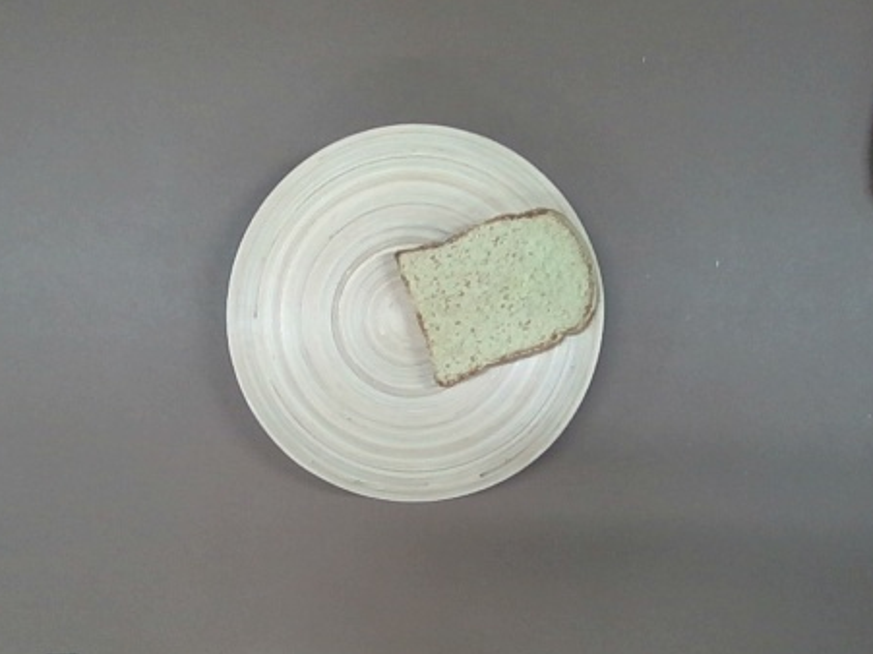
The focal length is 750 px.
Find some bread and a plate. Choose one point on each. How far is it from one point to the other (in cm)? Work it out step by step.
Bread: pixel (502, 291), depth: about 59.9 cm
Plate: pixel (330, 353), depth: about 63.6 cm
Gap in the image plane: about 14.6 cm
Depth gap = 63.6 - 59.9 = 3.7 cm
Distance = sqrt(gap in the image plane^2 + depth gap^2) = sqrt(14.6^2 + 3.7^2) = 15.1 cm
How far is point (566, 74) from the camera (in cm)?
62.0
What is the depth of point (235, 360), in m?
0.620
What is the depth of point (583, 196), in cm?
63.2
